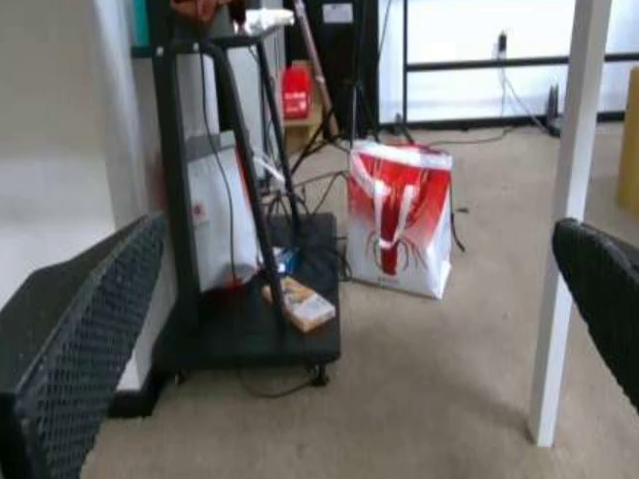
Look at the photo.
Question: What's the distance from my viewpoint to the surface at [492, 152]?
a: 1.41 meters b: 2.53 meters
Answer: b

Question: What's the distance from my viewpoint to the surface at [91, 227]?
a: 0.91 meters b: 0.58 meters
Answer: a

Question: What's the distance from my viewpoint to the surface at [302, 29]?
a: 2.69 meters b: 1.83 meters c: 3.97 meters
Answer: a

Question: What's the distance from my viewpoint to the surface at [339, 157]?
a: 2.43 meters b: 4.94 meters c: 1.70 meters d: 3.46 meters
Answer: a

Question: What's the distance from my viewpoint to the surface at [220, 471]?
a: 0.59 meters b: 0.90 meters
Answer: b

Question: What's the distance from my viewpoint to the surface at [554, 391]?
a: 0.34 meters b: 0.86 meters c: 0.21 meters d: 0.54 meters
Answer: b

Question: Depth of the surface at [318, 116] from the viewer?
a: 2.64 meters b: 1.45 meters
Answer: a

